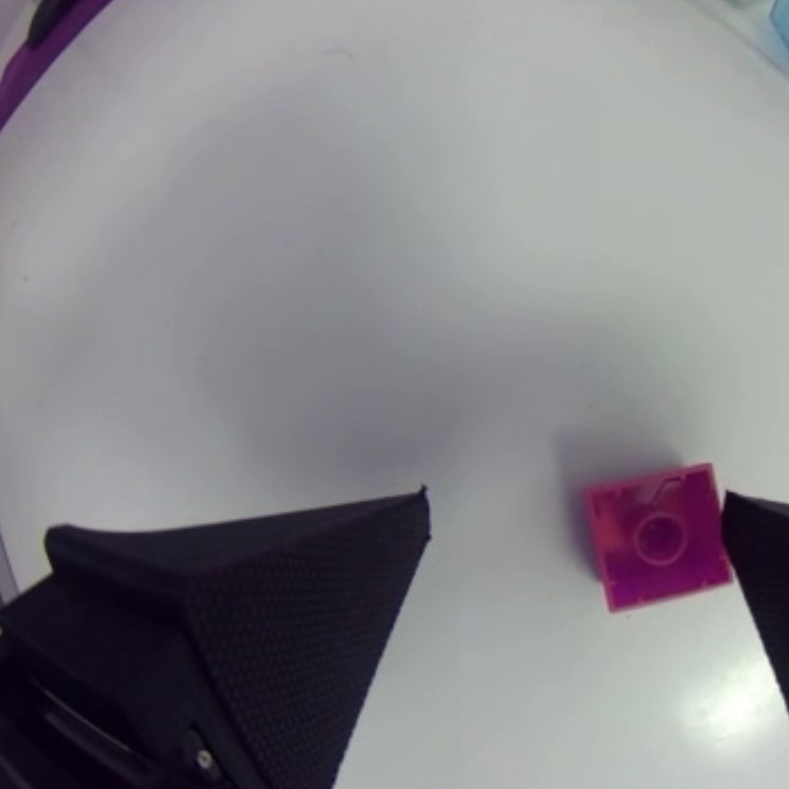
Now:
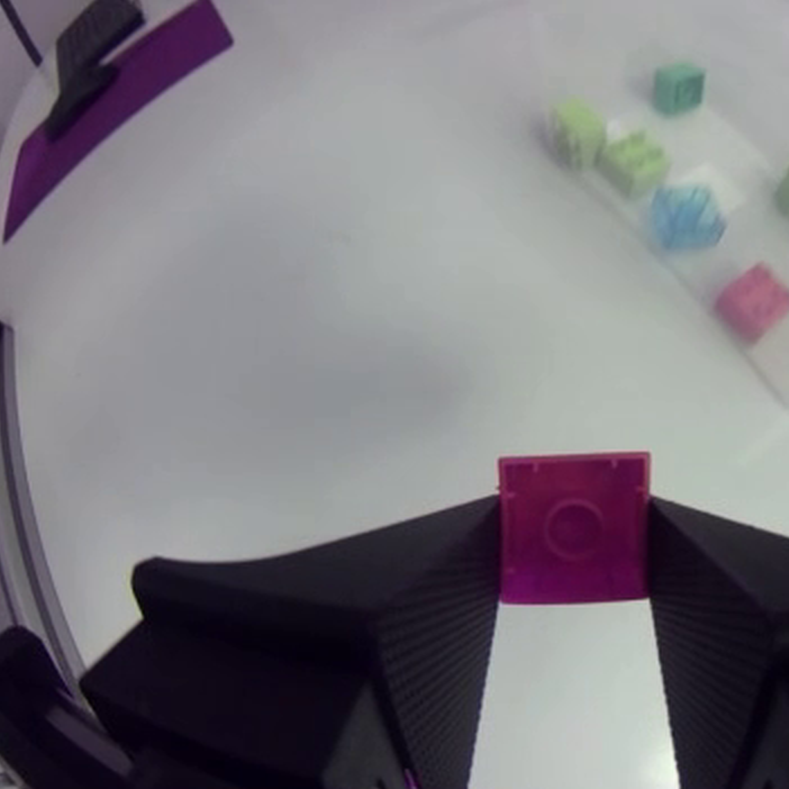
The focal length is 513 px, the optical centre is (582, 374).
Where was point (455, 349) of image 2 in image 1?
[501, 176]
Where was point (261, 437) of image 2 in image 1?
[217, 320]
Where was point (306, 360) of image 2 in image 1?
[284, 208]
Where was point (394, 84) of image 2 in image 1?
out of view
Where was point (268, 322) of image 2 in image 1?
[239, 167]
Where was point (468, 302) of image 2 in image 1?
[522, 115]
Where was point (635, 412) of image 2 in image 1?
[775, 274]
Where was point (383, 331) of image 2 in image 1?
[394, 158]
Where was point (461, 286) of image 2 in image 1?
[512, 96]
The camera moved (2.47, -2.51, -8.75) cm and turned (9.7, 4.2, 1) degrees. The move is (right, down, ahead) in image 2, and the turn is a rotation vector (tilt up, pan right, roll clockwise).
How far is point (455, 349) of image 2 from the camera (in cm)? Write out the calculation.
In image 1: (501, 176)
Lens distortion: too large to triangulate
Depth by eye: about 25.4 cm
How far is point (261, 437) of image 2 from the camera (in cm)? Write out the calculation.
In image 1: (217, 320)
Lens distortion: too large to triangulate
Depth by eye: about 22.9 cm
